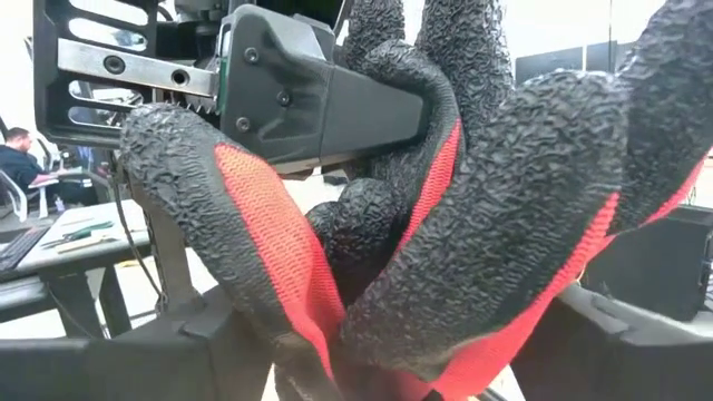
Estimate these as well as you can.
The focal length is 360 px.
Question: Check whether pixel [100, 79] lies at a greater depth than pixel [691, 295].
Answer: No.

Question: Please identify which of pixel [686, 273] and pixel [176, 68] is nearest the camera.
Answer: Pixel [176, 68].

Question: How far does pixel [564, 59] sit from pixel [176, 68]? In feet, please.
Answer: 8.4 feet.

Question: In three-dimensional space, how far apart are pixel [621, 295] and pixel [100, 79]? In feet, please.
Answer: 8.7 feet.

